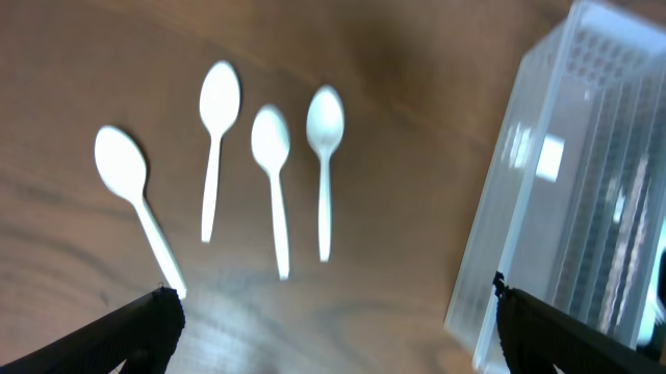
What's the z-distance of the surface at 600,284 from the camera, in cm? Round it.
32
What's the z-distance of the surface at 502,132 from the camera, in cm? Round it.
37
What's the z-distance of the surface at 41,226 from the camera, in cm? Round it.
30
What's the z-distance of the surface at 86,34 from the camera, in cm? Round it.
33
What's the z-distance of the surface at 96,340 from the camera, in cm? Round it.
6
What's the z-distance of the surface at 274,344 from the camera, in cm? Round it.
32
